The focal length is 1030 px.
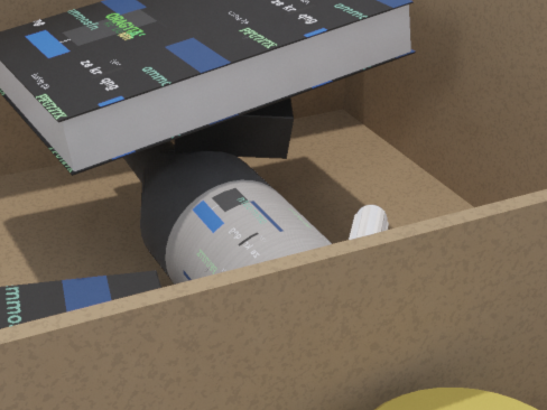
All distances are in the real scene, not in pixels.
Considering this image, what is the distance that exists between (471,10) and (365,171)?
0.137 m

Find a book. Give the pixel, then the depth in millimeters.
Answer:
[192, 53], 544 millimeters

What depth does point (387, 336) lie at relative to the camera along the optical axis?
351 mm

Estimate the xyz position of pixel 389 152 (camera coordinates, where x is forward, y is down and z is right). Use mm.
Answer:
(751, -38, 84)

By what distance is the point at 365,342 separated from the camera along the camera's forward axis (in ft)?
1.139

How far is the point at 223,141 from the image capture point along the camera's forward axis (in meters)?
0.588

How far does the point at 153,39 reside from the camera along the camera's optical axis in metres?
0.567

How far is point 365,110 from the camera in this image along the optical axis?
783 mm

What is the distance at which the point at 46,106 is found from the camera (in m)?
0.508

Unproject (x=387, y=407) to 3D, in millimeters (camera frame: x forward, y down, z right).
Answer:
(348, 68, 38)

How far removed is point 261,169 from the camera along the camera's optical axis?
2.361 ft

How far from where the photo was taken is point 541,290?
0.381m
